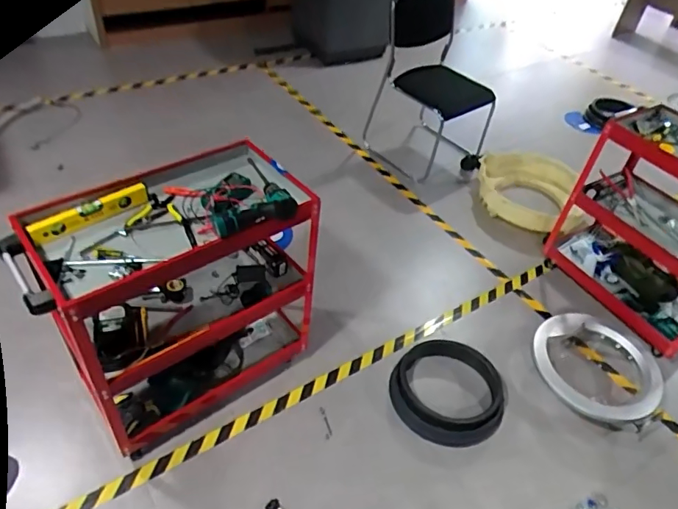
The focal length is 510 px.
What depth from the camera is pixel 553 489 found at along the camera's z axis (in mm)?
1496

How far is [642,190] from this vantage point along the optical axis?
2005 mm

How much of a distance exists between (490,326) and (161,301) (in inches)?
47.47

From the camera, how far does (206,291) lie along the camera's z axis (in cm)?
150.7

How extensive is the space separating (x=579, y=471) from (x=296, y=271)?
3.499 feet

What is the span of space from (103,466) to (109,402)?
0.892 feet

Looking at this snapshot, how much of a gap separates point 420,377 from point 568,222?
103.1cm

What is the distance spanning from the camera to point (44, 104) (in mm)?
2478

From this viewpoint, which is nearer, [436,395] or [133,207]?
[133,207]

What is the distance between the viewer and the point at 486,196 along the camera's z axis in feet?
7.790

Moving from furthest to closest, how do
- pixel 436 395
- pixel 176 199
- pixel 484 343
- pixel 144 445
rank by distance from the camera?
pixel 484 343 > pixel 436 395 > pixel 144 445 > pixel 176 199

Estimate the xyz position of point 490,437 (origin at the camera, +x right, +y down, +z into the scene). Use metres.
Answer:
(0.476, 0.575, 1.589)

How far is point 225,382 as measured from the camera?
1.609 meters

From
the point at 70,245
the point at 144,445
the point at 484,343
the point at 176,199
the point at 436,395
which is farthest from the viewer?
the point at 484,343

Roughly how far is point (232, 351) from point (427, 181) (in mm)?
1312

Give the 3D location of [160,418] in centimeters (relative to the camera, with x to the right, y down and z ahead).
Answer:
(-50.5, 46.6, 144.3)

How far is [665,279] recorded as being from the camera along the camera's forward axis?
1.866 metres

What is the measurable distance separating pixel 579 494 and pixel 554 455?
0.124 metres

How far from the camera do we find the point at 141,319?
4.622 feet

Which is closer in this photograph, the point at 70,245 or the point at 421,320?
the point at 70,245

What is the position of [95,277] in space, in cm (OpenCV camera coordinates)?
(-54.2, 5.2, 113.9)

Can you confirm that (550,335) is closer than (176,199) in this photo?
No

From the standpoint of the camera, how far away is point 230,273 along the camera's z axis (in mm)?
1533
